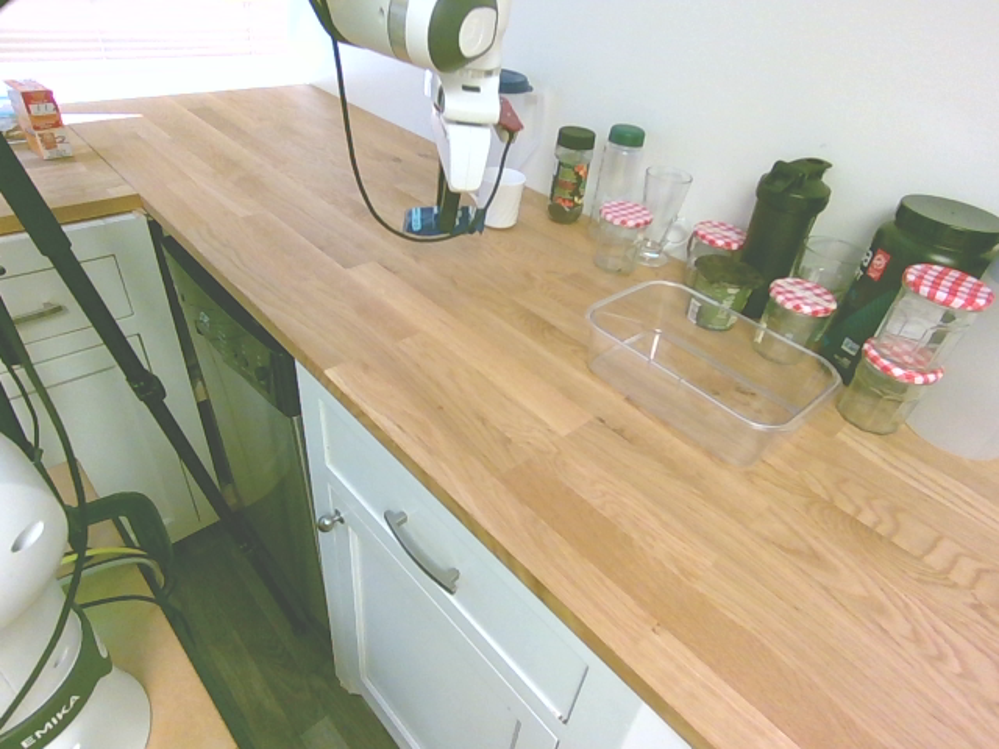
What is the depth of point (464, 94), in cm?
68.1
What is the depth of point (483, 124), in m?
0.690
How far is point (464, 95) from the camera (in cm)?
68.0
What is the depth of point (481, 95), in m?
0.687
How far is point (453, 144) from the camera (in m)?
0.689
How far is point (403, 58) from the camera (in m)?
0.625
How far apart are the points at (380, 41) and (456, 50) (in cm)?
8.2
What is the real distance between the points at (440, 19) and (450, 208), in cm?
26.9
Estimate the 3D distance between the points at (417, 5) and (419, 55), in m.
0.044
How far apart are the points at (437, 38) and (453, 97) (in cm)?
9.3
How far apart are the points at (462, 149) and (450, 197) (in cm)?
11.6
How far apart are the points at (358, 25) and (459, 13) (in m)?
0.110
